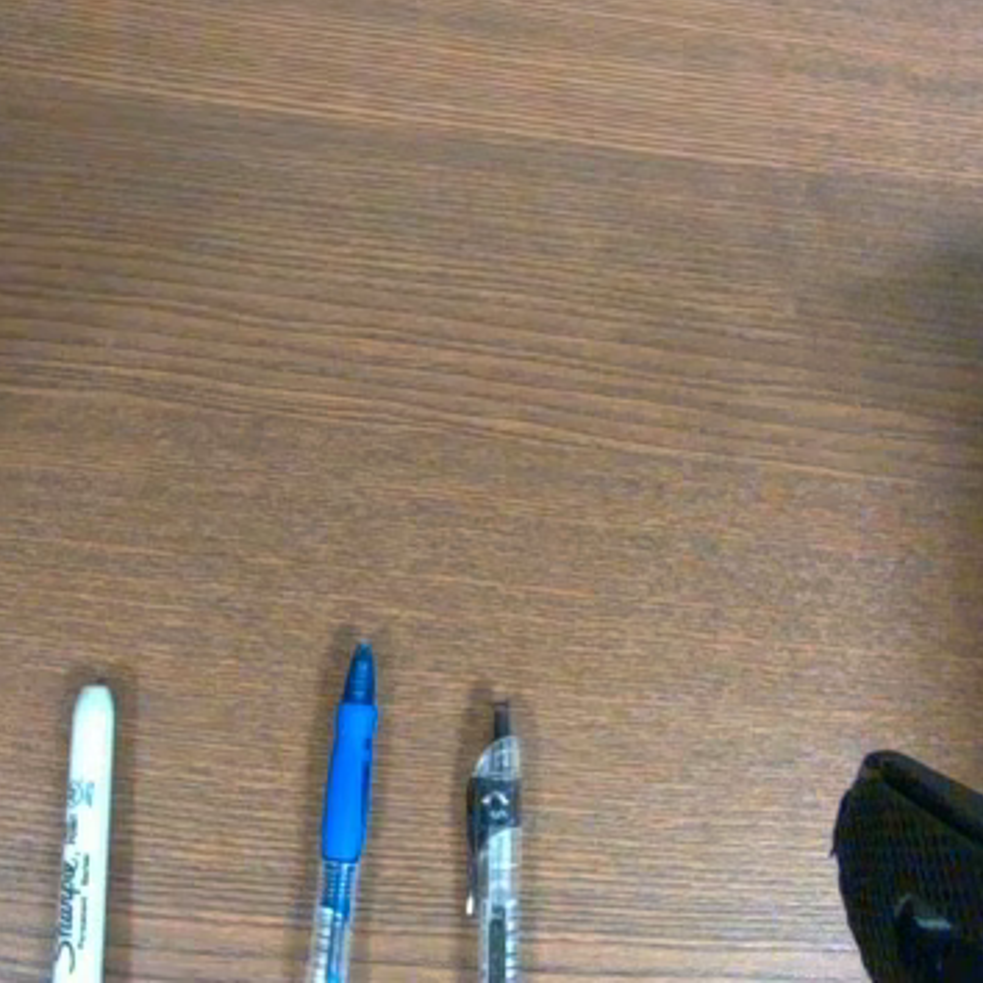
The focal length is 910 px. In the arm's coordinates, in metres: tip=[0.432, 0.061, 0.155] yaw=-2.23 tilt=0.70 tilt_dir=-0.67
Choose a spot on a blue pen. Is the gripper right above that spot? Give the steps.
Blue pen: at (356, 715)
Where the gripper would land: (403, 748)
Gap right in the image ~ -0.013 m
Gap up in the image ~ 0.009 m
Image right, in the arm's axes = (cos(yaw), sin(yaw)) = (cos(-2.23), sin(-2.23)) = (-0.612, -0.790)
Image up, in the arm's axes = (-sin(yaw), cos(yaw)) = (0.790, -0.612)
Move = gap right * image right + gap up * image up = -0.013 * (-0.612, -0.790) + 0.009 * (0.790, -0.612) = (0.015, 0.005) m
New position = tip + move = (0.432, 0.061) + (0.015, 0.005) = (0.447, 0.066) m
Distance to move = sqrt(0.015**2 + 0.005**2) = 0.016 m
Lined up (within 0.02 m)? 0.016 < 0.02, so yes
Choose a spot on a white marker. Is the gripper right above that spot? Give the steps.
White marker: at (93, 720)
Where the gripper would land: (403, 748)
Gap right in the image ~ -0.085 m
Gap up in the image ~ 0.006 m
Image right, in the arm's axes = (cos(yaw), sin(yaw)) = (cos(-2.23), sin(-2.23)) = (-0.612, -0.790)
Image up, in the arm's axes = (-sin(yaw), cos(yaw)) = (0.790, -0.612)
Move = gap right * image right + gap up * image up = -0.085 * (-0.612, -0.790) + 0.006 * (0.790, -0.612) = (0.057, 0.063) m
New position = tip + move = (0.432, 0.061) + (0.057, 0.063) = (0.489, 0.124) m
Distance to move = sqrt(0.057**2 + 0.063**2) = 0.085 m
Lined up (within 0.02 m)? 0.085 >= 0.02, so no
